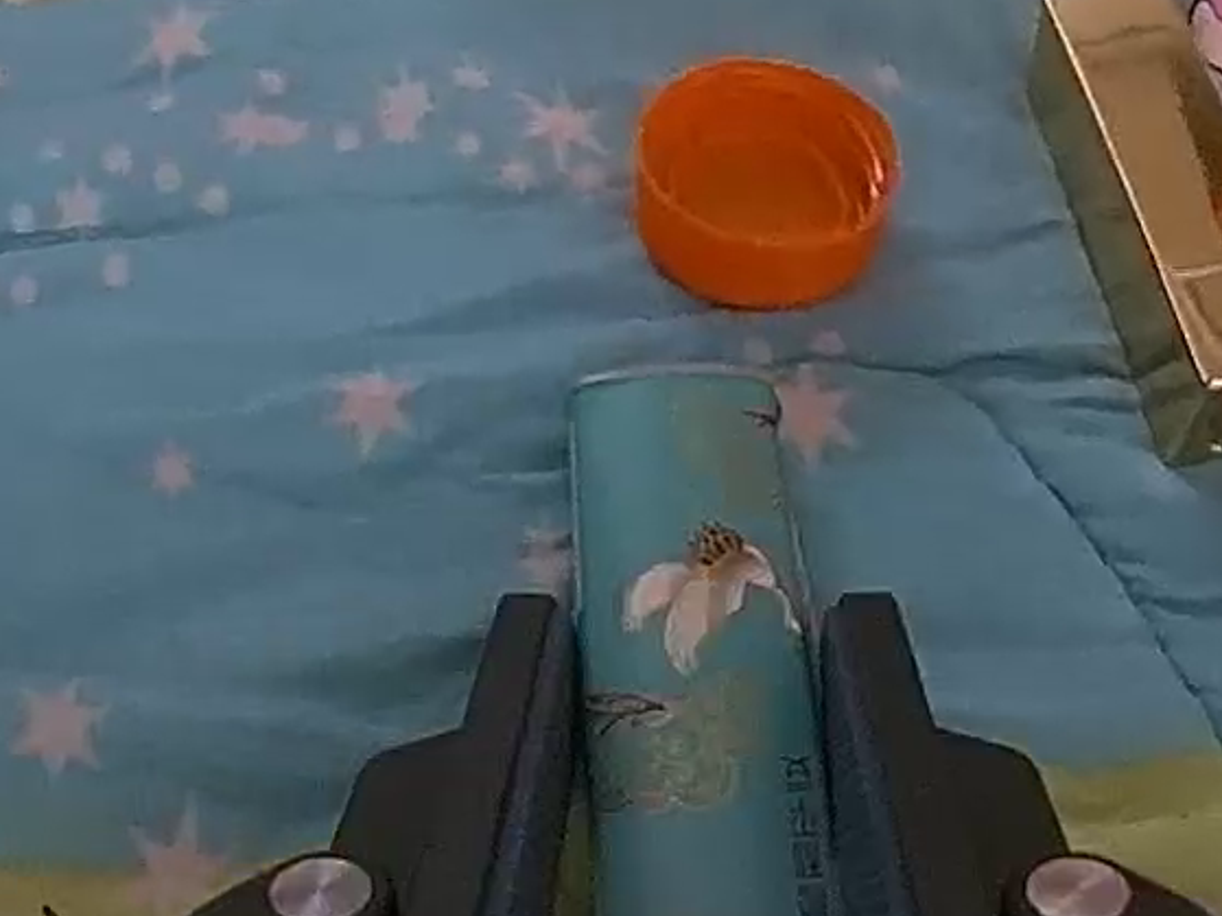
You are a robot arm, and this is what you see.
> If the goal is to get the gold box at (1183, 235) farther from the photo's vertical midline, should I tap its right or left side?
left
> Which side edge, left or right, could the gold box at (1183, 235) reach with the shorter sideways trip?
right
